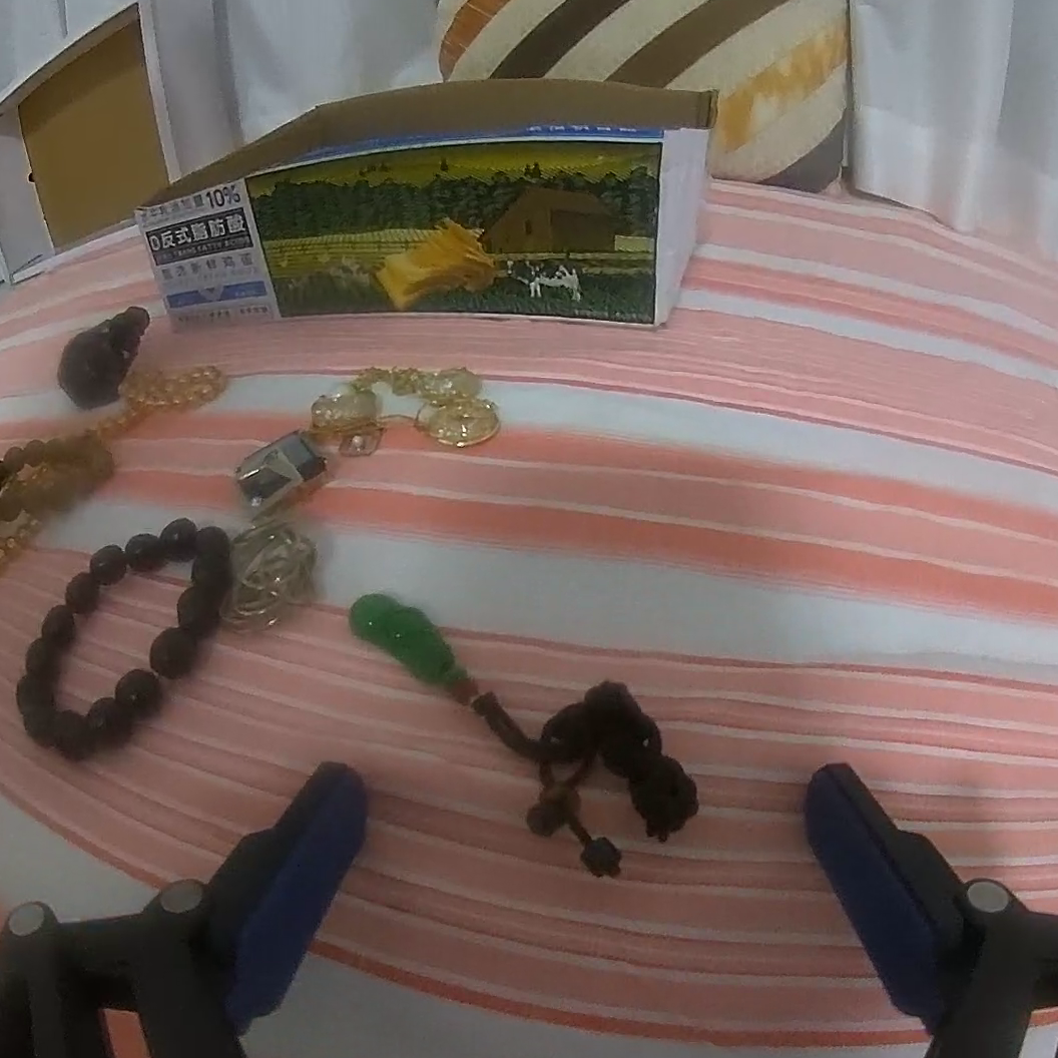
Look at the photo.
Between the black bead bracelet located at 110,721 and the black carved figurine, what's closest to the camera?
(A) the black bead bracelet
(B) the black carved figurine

A

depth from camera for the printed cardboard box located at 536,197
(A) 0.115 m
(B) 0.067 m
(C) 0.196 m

C

